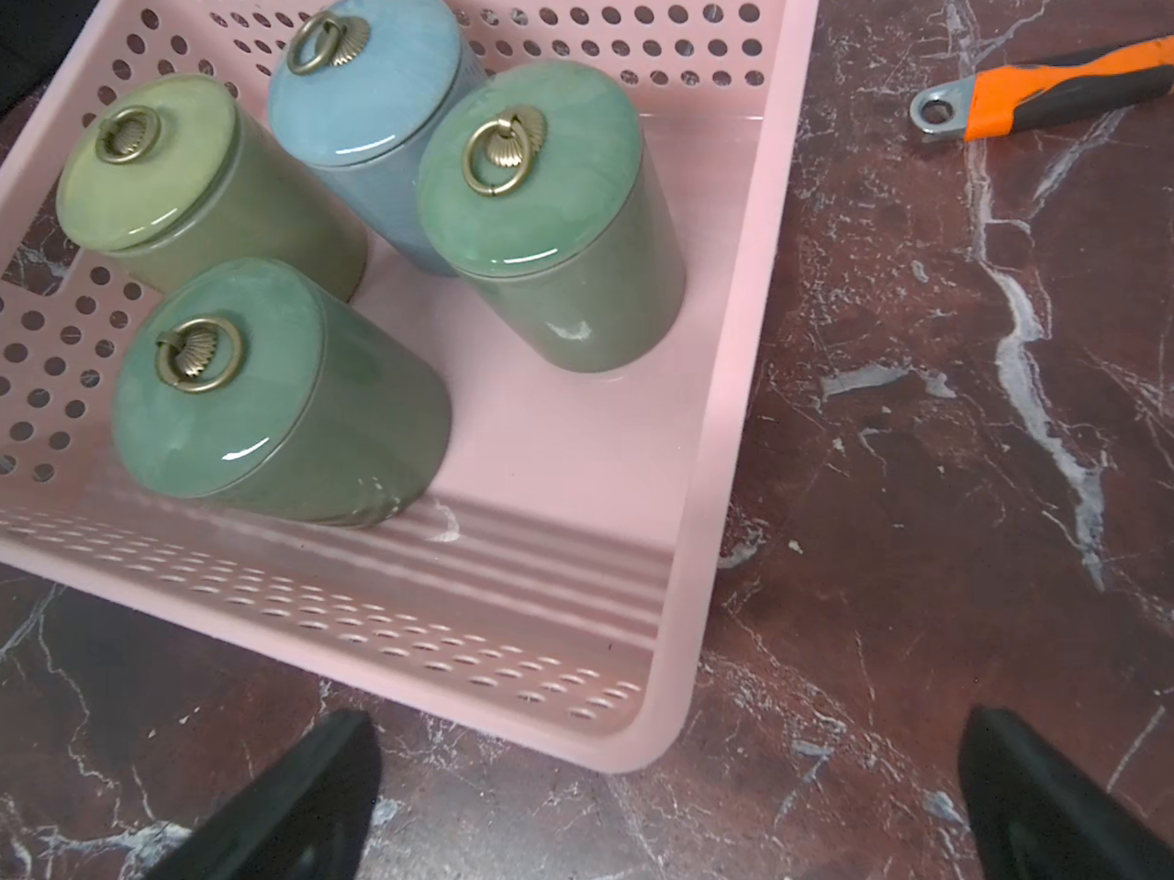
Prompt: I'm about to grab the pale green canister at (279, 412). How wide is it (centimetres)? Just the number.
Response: 7.6

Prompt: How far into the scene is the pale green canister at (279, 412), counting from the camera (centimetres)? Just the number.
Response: 19.4

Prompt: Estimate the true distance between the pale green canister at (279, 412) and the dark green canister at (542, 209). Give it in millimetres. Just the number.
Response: 102

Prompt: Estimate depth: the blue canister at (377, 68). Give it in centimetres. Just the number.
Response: 22.3

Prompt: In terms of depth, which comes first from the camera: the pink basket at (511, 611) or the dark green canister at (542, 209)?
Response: dark green canister

